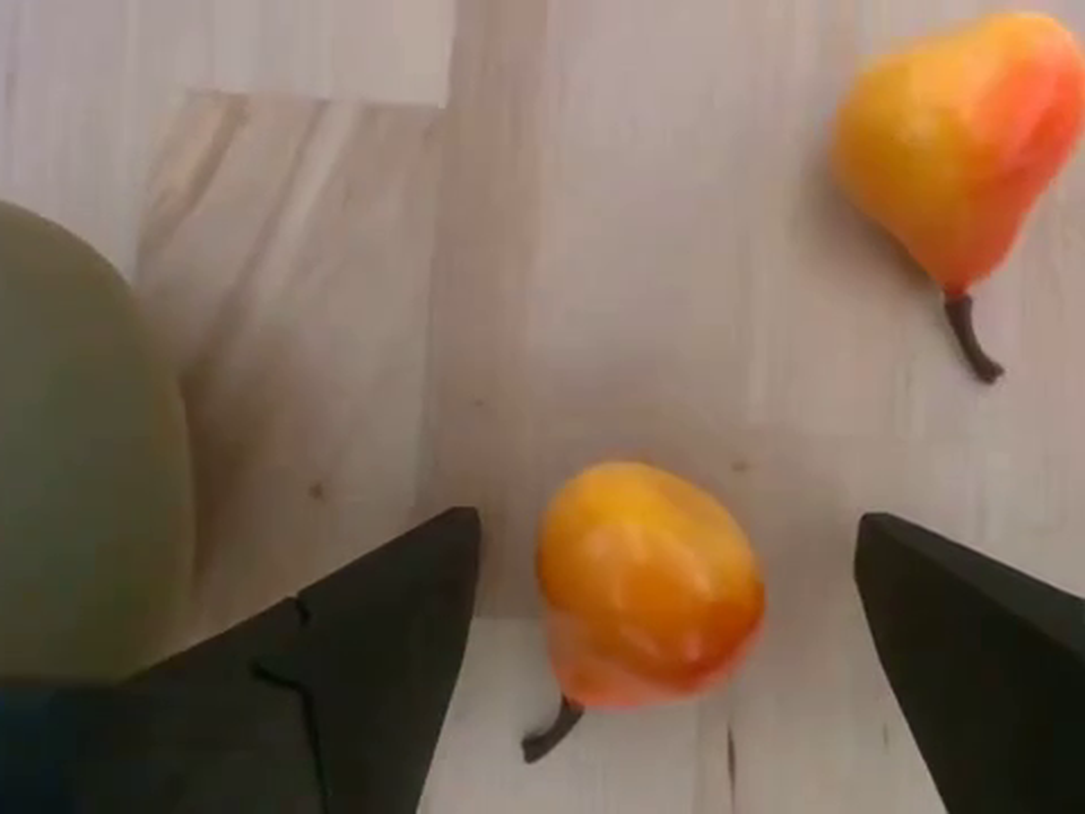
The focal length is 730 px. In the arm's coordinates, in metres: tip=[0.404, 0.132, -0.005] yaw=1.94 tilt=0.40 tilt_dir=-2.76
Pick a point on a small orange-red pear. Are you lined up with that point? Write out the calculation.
Small orange-red pear: pixel (649, 582)
Spot straight below the gripper: (685, 538)
Offset right in the picture ≈ -0.006 m
Offset up in the picture ≈ -0.002 m
Picture right, in the arm's axes = (cos(yaw), sin(yaw)) = (cos(1.94), sin(1.94)) = (-0.361, 0.933)
Picture up, in the arm's axes = (-sin(yaw), cos(yaw)) = (-0.933, -0.361)
Move = offset right × picture right + offset up × picture up = -0.006 × (-0.361, 0.933) + (-0.002) × (-0.933, -0.361) = (0.004, -0.005) m
New position = tip + move = (0.404, 0.132) + (0.004, -0.005) = (0.408, 0.127) m
Length of the move = √(0.004² + (-0.005)²) = 0.006 m
Lined up (within 0.02 m)? 0.006 < 0.02, so yes
